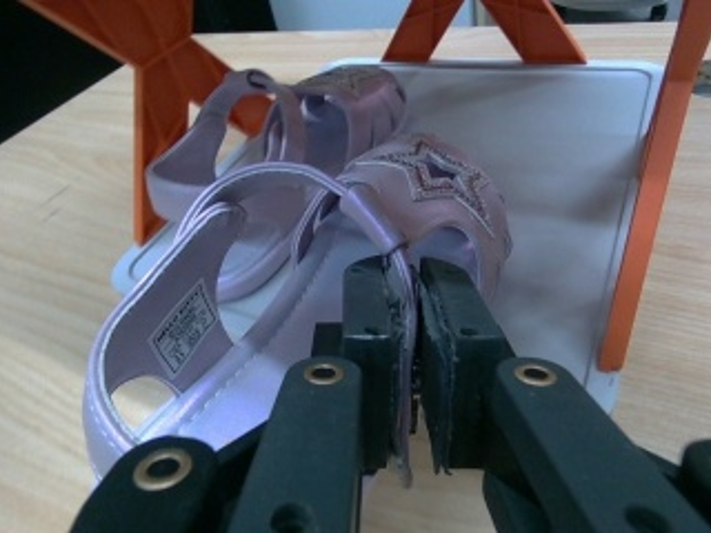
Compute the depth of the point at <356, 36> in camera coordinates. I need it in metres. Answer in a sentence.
Seen from the camera, the point at <356, 36> lies at a depth of 0.450 metres.

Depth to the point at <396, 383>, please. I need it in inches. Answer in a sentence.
The distance from the camera to the point at <396, 383> is 3.2 inches.

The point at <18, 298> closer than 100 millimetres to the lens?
No.

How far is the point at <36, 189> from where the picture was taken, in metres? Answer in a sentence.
The camera is separated from the point at <36, 189> by 0.366 metres.

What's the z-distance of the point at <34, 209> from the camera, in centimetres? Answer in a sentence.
The distance from the camera to the point at <34, 209> is 34.5 centimetres.

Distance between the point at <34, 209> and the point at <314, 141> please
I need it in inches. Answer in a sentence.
The distance of the point at <34, 209> from the point at <314, 141> is about 9.0 inches.

